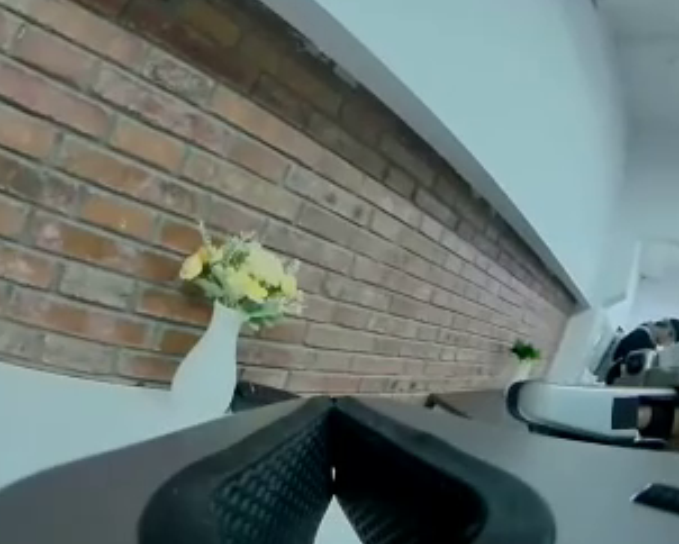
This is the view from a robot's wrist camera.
The range from the camera to the surface at (243, 342) is 63.6 cm.
Along the camera's viewing axis, the vase at pixel (205, 358) is 51.3 cm out.
The vector from the vase at pixel (205, 358) to the surface at (136, 57) has a length of 47.1 cm.
The camera depth at the surface at (136, 57) is 38.4 cm.
The range from the camera to the surface at (171, 57) is 41.5 cm.
The estimated distance from the surface at (430, 124) to the surface at (171, 57) is 50.7 cm.
